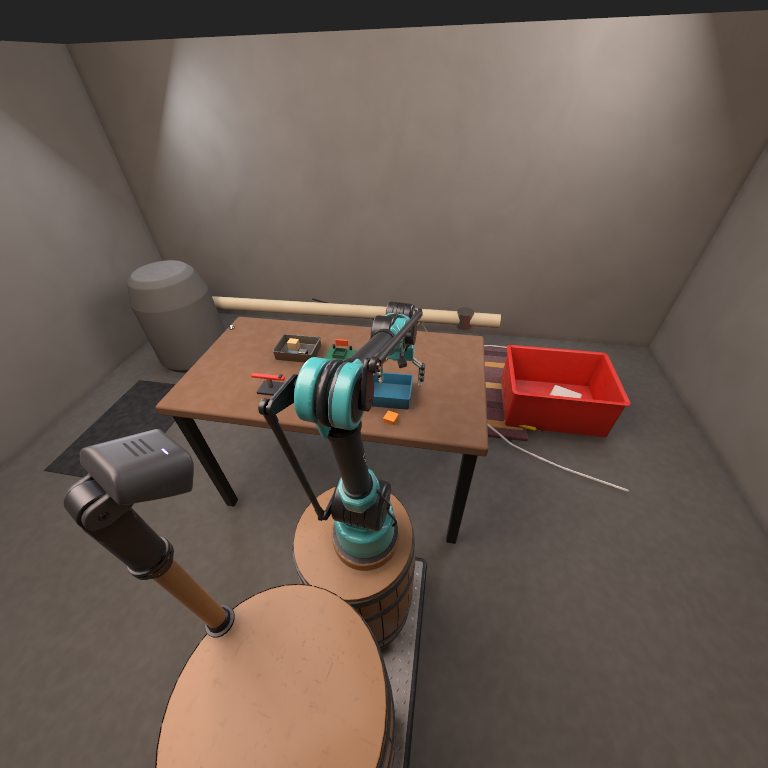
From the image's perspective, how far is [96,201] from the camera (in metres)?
2.60

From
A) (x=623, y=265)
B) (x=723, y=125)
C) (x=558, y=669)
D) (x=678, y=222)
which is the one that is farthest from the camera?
(x=623, y=265)

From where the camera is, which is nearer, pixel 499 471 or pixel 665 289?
pixel 499 471

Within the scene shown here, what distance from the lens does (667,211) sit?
2.31 meters

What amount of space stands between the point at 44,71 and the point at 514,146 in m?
2.96

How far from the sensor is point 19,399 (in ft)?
7.39

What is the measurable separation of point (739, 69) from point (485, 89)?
4.197ft

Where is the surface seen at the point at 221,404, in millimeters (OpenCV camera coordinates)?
(-647, 82, 1411)

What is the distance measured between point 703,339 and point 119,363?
4.34 metres

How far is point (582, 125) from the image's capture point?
82.76 inches

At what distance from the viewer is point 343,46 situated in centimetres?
206.3

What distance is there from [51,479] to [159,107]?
99.68 inches

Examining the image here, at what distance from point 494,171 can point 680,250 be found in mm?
1403

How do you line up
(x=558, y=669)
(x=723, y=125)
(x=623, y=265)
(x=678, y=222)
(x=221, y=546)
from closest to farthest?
1. (x=558, y=669)
2. (x=221, y=546)
3. (x=723, y=125)
4. (x=678, y=222)
5. (x=623, y=265)

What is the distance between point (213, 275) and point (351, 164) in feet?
5.41

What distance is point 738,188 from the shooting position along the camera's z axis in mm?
2164

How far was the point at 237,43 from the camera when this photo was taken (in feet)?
7.02

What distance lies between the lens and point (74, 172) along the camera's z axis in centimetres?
243.5

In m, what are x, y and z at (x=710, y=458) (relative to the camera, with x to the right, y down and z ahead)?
(1.949, 0.445, 2.116)

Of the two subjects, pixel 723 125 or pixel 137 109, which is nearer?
pixel 723 125

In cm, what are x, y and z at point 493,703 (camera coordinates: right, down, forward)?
(41.0, 119.5, 132.6)

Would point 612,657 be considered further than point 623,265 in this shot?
No

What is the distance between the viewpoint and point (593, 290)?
2726mm
